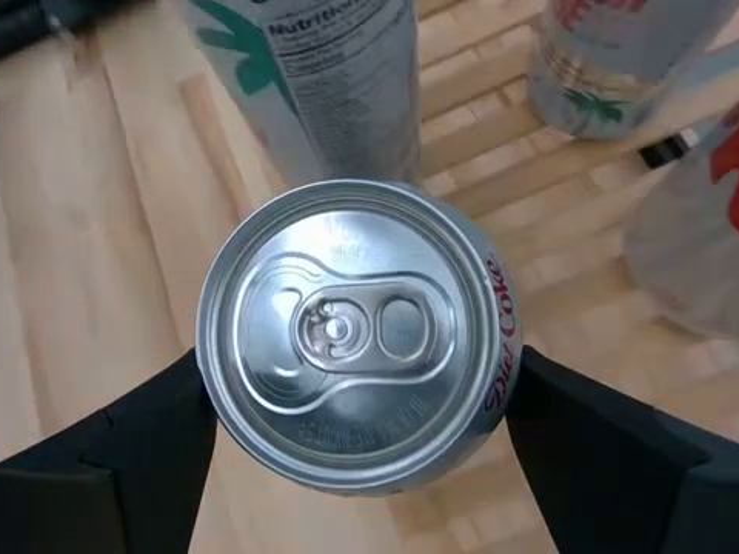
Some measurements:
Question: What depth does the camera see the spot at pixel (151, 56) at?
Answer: Roughly 47.7 centimeters.

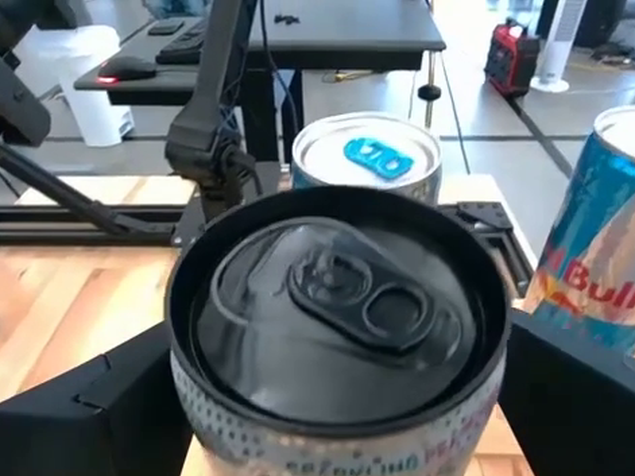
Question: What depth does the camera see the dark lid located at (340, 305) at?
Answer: Roughly 8.3 centimeters.

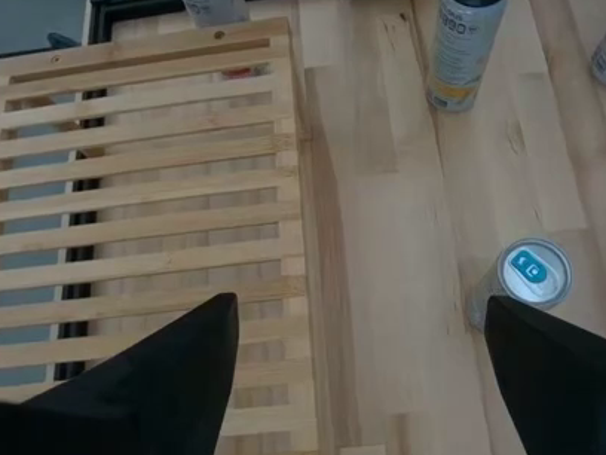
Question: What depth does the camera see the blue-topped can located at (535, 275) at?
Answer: Roughly 32.9 centimeters.

